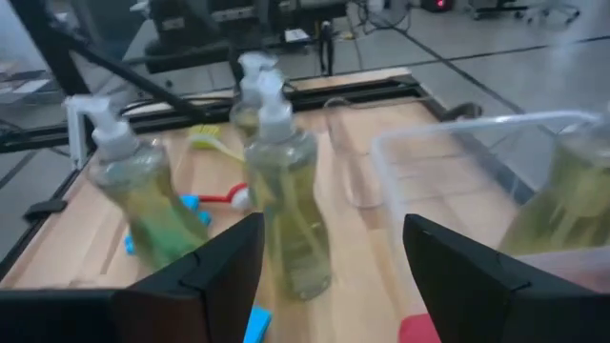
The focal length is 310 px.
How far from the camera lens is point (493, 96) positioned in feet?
8.647

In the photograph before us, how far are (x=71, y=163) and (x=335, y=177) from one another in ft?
1.791

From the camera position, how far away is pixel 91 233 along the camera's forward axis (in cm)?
46.5

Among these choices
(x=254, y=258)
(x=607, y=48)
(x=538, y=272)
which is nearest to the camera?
(x=538, y=272)

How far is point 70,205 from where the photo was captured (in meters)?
0.523

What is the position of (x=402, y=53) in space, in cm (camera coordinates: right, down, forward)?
(116.9, -140.4, 363.9)

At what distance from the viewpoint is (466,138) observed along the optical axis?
36.6 centimetres

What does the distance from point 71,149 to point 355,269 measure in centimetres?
61.3

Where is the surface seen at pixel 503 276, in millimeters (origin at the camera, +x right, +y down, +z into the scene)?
(41, 21, 62)

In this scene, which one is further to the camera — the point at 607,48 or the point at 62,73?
the point at 607,48

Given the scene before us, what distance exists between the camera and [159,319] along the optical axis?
0.044 m

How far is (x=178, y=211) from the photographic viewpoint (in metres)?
0.299

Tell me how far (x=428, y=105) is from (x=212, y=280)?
71.6 cm

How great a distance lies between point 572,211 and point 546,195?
0.020 metres

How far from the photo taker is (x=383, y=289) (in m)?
0.359

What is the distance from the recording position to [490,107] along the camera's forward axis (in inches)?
98.00

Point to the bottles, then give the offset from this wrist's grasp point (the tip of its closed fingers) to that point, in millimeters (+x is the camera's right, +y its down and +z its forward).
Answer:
(285, 210), offset (-27, 14, 160)
